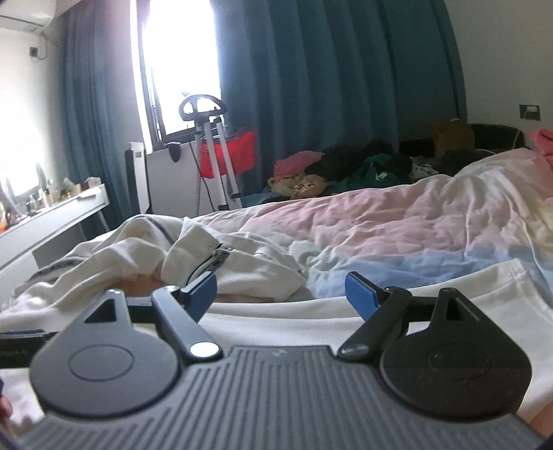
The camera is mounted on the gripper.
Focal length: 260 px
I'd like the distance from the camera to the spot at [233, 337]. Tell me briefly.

27 cm or so.

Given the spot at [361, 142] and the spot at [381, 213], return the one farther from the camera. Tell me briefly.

My answer is the spot at [361, 142].

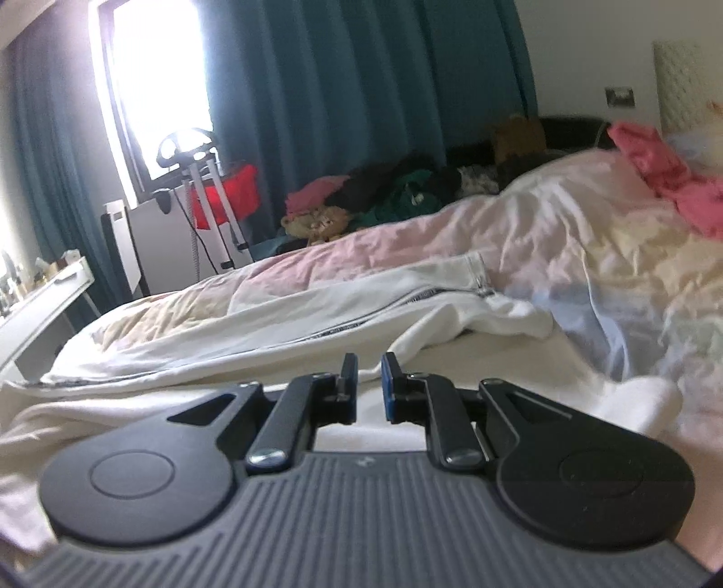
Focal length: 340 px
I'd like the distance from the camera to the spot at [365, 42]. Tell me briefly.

145 cm or so.

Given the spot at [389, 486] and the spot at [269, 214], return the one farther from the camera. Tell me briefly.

My answer is the spot at [269, 214].

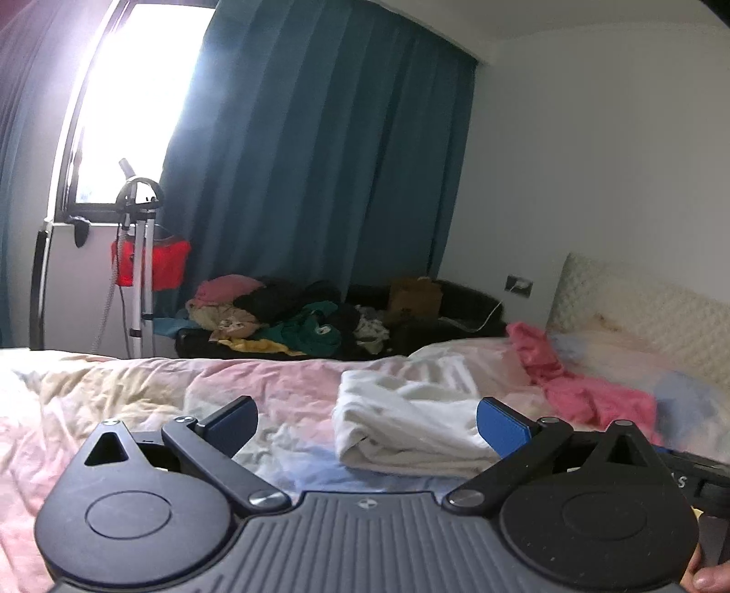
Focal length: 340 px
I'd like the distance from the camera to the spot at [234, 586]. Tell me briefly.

4 cm or so.

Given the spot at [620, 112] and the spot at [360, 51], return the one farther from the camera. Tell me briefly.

My answer is the spot at [360, 51].

